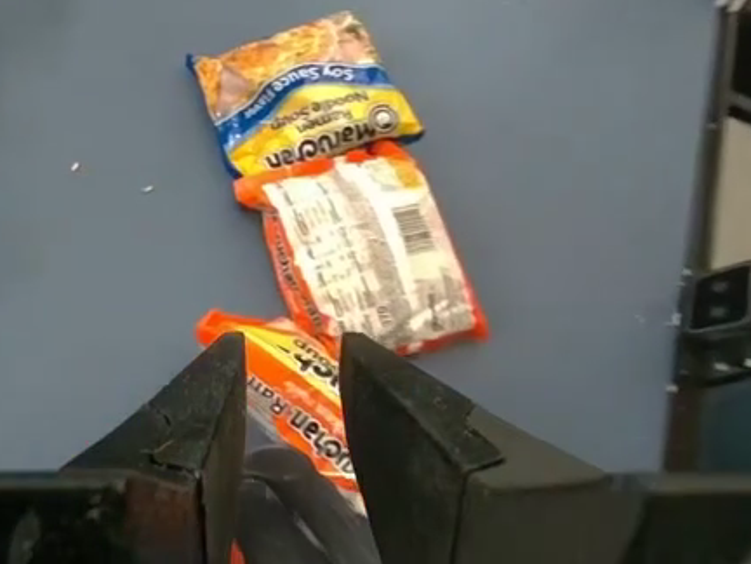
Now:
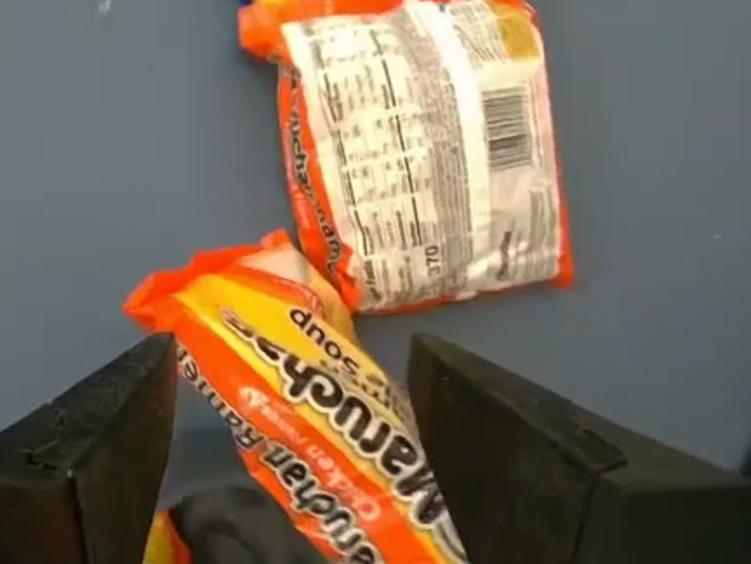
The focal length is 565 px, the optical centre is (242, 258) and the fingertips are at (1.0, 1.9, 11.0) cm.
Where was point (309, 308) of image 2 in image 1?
[306, 342]
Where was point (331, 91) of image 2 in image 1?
[298, 217]
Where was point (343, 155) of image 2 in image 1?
[312, 256]
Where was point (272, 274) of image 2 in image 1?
[279, 328]
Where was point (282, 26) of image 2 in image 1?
[262, 186]
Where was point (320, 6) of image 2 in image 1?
[284, 173]
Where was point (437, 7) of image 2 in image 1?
[356, 166]
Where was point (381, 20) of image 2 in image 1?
[322, 176]
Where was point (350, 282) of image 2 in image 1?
[331, 340]
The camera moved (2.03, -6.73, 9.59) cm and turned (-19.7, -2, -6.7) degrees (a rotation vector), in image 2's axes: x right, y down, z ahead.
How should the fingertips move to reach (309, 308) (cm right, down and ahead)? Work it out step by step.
Same point in image 1: (306, 342)
Lens distortion: small
Without the rotation = (306, 342) rotated by (19.7, 2, 6.7) degrees = (328, 154)
Disparity in y = 154 - 308 = -154 px
Pixels from centre = 154 - 258 = -104 px
Depth = (focal length × move down - pixels from centre × move ahead) / disparity = (565 × (-6.73) - (-104) × 9.59) / (-154) = (-3802.45 - (-997.36)) / (-154) = -2805.09 / (-154) = 18.2 cm
Right of the camera = (x - centre x) × depth / focal length = (309 - 242) × 18.2 / 565 = 2.2 cm
Down from the camera = (y - centre y) × depth / focal length = (308 - 258) × 18.2 / 565 = 1.6 cm
Offset = (right, down, depth) - fingertips = (2.2, 1.6, 18.2) - (1.0, 1.9, 11.0) = (1.2, -0.3, 7.2) cm
Is that point where the fingertips would close? no
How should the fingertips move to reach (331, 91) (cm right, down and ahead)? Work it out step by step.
Same point in image 1: (298, 217)
Lens distortion: small
Without the rotation = (298, 217) rotated by (19.7, 2, 6.7) degrees = (341, 17)
Disparity in y = 17 - 91 = -74 px
Pixels from centre = 17 - 258 = -241 px
Depth = (focal length × move down - pixels from centre × move ahead) / disparity = (565 × (-6.73) - (-241) × 9.59) / (-74) = (-3802.45 - (-2311.19)) / (-74) = -1491.26 / (-74) = 20.2 cm
Right of the camera = (x - centre x) × depth / focal length = (331 - 242) × 20.2 / 565 = 3.2 cm
Down from the camera = (y - centre y) × depth / focal length = (91 - 258) × 20.2 / 565 = -6.0 cm
Offset = (right, down, depth) - fingertips = (3.2, -6.0, 20.2) - (1.0, 1.9, 11.0) = (2.2, -7.9, 9.2) cm
Is that point where the fingertips would close? no
